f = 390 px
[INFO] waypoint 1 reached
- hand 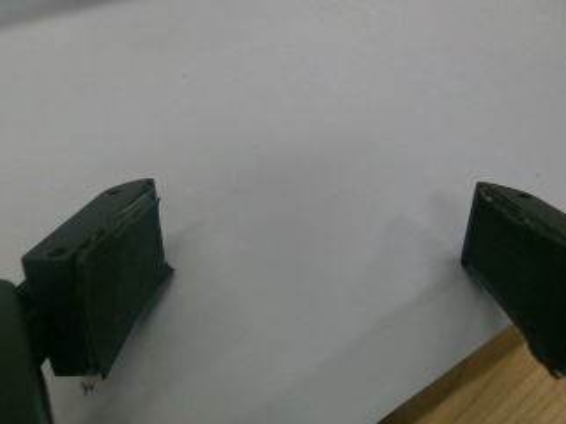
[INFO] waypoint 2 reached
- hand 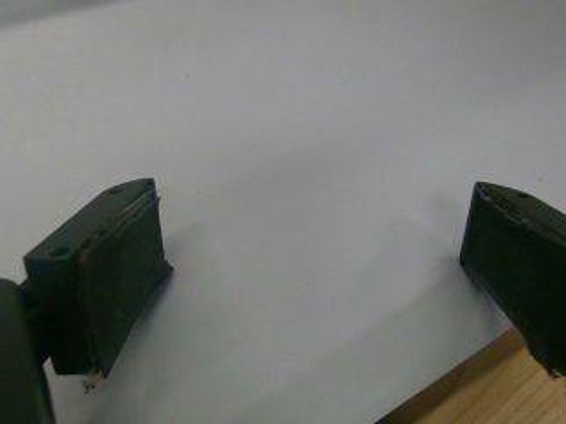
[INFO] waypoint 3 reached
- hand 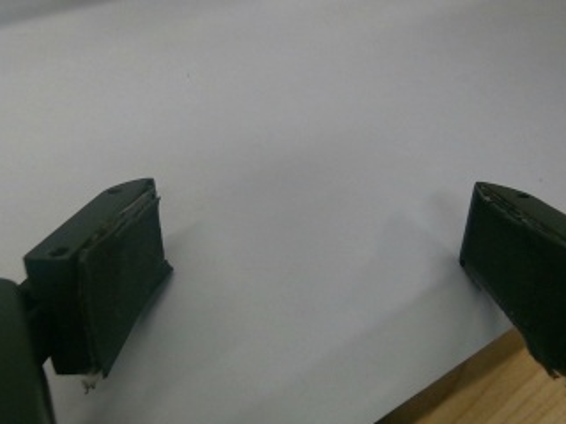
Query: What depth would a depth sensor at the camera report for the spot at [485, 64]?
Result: 152 mm
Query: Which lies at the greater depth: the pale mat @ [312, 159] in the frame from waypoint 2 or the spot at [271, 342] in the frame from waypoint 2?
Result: The pale mat @ [312, 159] in the frame from waypoint 2
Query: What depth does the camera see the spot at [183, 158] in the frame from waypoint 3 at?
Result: 124 mm
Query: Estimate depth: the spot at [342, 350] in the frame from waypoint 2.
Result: 91 mm
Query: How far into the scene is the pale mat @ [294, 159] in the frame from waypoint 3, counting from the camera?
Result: 123 mm
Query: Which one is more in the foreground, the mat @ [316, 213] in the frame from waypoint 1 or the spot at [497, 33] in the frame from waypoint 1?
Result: The mat @ [316, 213] in the frame from waypoint 1
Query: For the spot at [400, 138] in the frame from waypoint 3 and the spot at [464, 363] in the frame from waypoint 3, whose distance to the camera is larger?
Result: The spot at [400, 138] in the frame from waypoint 3
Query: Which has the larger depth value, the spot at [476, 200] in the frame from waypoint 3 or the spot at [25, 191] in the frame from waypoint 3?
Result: The spot at [25, 191] in the frame from waypoint 3
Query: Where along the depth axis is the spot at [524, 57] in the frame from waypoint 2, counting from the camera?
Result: 156 mm
